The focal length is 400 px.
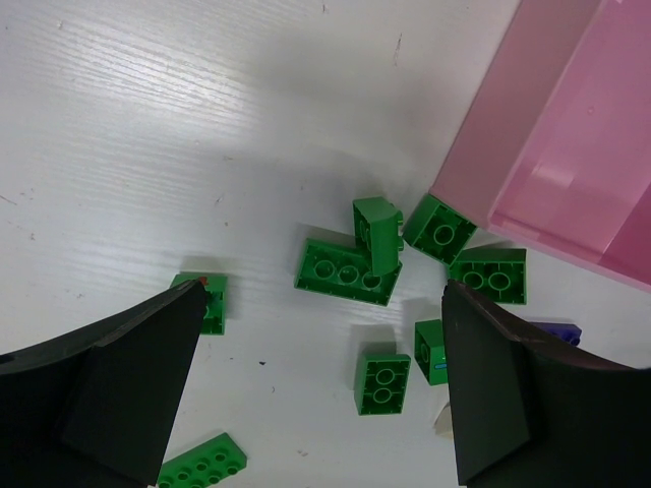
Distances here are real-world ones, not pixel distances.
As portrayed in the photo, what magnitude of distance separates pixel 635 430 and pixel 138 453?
11.1 cm

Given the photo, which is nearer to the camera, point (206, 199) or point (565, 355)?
point (565, 355)

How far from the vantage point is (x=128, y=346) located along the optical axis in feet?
0.335

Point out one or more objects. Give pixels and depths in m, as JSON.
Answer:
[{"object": "pink tray wall", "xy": [509, 153], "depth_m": 0.185}]

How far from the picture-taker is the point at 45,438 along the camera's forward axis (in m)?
0.075

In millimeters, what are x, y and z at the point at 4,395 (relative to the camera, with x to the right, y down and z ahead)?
(-54, 25, 66)

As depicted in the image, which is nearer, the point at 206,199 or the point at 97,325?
the point at 97,325

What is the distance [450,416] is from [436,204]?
0.610ft

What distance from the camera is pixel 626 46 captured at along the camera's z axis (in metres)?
0.233

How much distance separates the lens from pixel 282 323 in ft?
0.890

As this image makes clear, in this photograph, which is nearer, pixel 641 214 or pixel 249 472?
pixel 641 214

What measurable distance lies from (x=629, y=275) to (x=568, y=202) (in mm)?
60

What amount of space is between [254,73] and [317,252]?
108 mm

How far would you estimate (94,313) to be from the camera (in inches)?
9.86

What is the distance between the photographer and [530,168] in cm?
25.2

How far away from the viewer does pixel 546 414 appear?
0.066 m

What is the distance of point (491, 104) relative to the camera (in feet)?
0.701

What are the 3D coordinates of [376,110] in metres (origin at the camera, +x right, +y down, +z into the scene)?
(0.030, -0.079, 0.230)
